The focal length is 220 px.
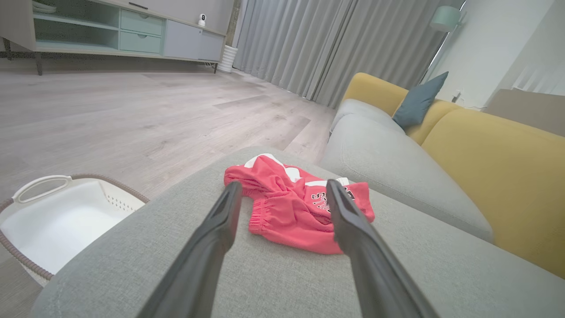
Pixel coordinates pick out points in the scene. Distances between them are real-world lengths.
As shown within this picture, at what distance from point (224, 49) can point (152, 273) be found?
334.3cm

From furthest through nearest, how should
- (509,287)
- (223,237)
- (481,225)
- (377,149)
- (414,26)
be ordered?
1. (414,26)
2. (377,149)
3. (481,225)
4. (509,287)
5. (223,237)

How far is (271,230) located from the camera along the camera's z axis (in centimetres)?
26.1

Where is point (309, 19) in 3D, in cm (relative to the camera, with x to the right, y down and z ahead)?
(40.7, -232.8, 329.6)

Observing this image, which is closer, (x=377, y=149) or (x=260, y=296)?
(x=260, y=296)

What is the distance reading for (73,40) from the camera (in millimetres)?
1423

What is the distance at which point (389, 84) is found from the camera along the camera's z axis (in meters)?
2.665

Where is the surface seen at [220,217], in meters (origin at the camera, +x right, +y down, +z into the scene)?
(-0.024, 0.019, 0.083)

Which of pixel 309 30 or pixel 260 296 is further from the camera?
pixel 309 30

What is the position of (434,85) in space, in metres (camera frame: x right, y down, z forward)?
(1.200, -0.663, 1.672)

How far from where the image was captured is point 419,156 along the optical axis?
105.5 centimetres

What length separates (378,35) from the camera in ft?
10.369

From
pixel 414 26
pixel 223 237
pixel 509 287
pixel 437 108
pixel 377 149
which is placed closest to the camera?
pixel 223 237

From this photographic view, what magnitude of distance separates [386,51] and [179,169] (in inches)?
138.39

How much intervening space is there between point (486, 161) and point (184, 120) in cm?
158.7

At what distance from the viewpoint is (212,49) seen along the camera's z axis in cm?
260.1

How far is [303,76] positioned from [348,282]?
3776 mm

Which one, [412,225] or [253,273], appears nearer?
[253,273]

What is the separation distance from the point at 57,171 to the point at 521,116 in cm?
226.2

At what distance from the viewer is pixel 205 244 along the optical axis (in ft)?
0.232

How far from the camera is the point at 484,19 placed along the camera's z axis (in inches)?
80.51

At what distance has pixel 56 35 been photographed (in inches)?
51.74

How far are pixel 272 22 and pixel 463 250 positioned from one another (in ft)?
13.141
